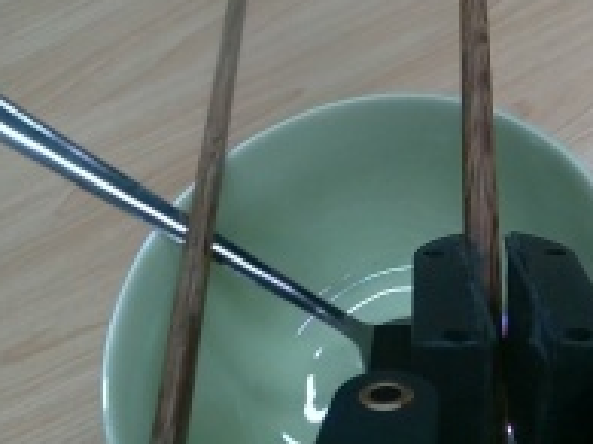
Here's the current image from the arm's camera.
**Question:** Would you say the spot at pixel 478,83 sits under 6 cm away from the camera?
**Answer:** nope

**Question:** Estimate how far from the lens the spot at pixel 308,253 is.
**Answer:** about 19.9 cm

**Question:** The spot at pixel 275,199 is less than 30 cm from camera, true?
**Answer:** yep

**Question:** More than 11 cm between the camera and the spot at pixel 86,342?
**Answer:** yep

